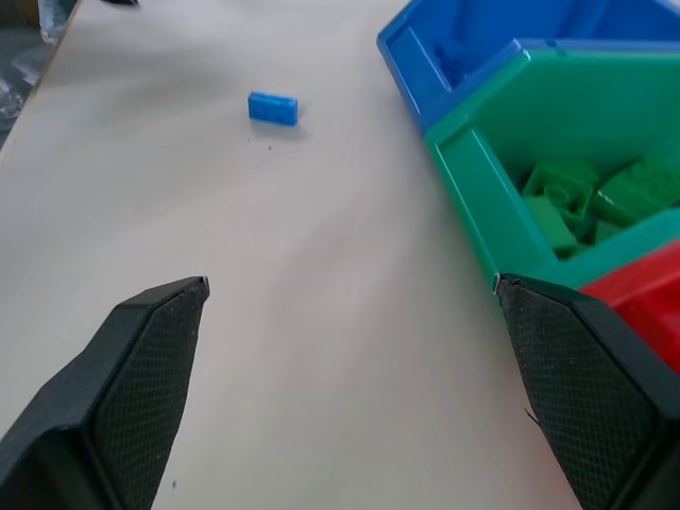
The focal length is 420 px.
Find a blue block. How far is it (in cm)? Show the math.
Pixel: (273, 107)
Edges: (247, 104), (297, 113)
Apparent span = sqrt((297 - 247)^2 + (113 - 104)^2) = 51 px
Physical span: about 3.4 cm
Depth = focal length * physical span / apparent span = 420 * 3.4 / 51 = 28.0 cm
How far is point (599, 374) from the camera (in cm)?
6.5
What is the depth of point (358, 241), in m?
0.221
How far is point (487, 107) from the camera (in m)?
0.213
